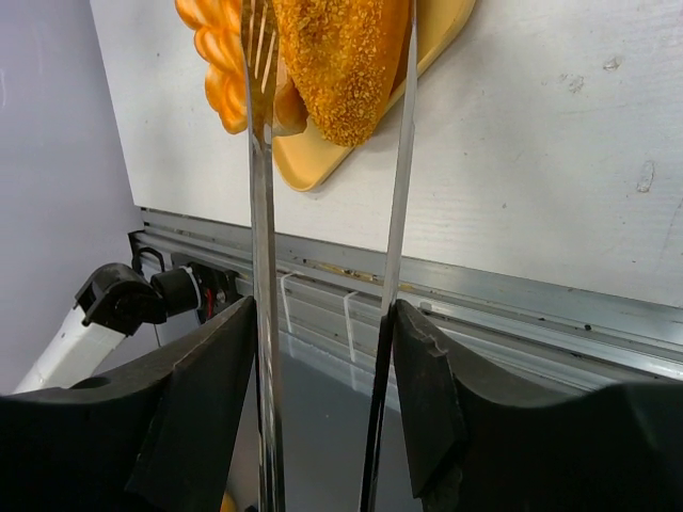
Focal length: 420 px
camera to the golden oval loaf seen at (x=342, y=64) distance pls
[1] 21.9cm
[2] 39.0cm
=> 1
camera to point (x=322, y=386) distance pls
[1] 8.4cm
[2] 43.6cm
[3] 14.6cm
[4] 25.2cm
=> 2
camera to point (x=296, y=238) distance pls
[1] 86.2cm
[2] 40.9cm
[3] 19.4cm
=> 2
camera to point (x=372, y=189) distance pls
[1] 60.7cm
[2] 30.8cm
=> 2
camera to point (x=110, y=89) distance pls
[1] 36.4cm
[2] 71.3cm
[3] 139.8cm
=> 2
camera to point (x=13, y=212) distance pls
[1] 68.5cm
[2] 117.0cm
[3] 199.8cm
=> 1
Give the depth of point (x=514, y=134) relative to the camera.
[1] 94.1cm
[2] 45.5cm
[3] 22.0cm
[4] 10.7cm
=> 3
